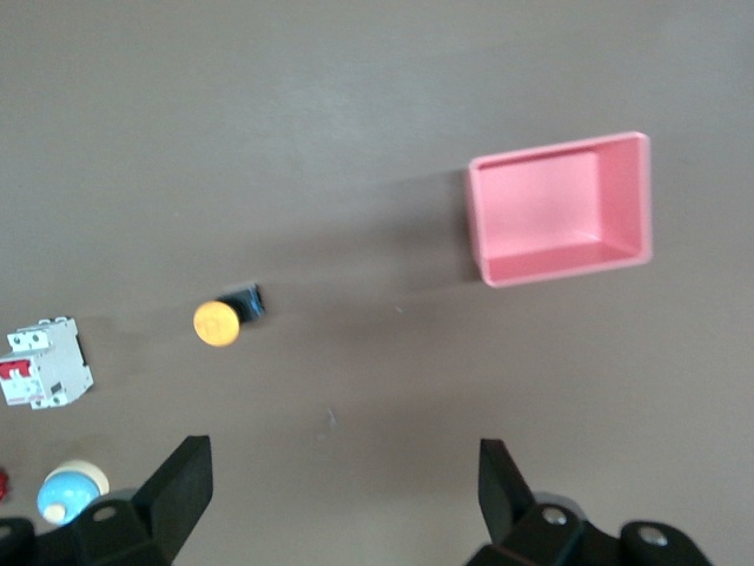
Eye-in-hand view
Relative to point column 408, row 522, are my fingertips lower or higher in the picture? In the picture, the fingertips appear higher than point column 408, row 522.
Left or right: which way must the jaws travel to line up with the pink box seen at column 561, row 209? Right.
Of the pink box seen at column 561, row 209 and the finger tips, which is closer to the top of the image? The pink box seen at column 561, row 209 is closer to the top edge than the finger tips.
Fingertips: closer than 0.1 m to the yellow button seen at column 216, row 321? no
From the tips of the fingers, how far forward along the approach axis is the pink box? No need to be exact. Estimated 0.29 m.
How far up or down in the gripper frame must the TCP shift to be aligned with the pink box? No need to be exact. I'd say 0.10 m up.
